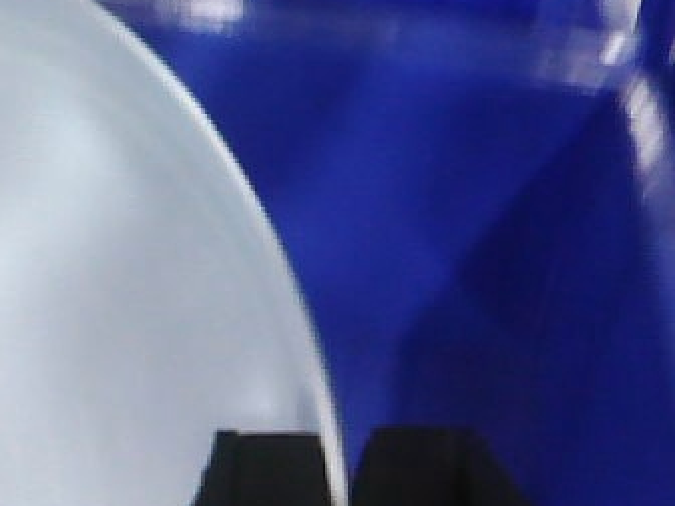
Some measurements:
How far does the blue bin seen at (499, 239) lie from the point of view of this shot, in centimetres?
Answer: The blue bin seen at (499, 239) is at a depth of 51.7 cm.
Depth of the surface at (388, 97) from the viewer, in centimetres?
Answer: The surface at (388, 97) appears at a camera distance of 46.9 cm.
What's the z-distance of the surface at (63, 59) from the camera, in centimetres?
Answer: From where the picture was taken, the surface at (63, 59) is about 13.9 cm away.
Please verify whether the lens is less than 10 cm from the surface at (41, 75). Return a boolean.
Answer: False
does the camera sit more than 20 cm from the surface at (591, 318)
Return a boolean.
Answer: True
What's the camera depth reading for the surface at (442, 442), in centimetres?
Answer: The surface at (442, 442) is at a depth of 11.1 cm.
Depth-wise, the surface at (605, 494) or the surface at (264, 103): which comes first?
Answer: Of the surface at (264, 103) and the surface at (605, 494), the one nearer the lens is the surface at (605, 494).
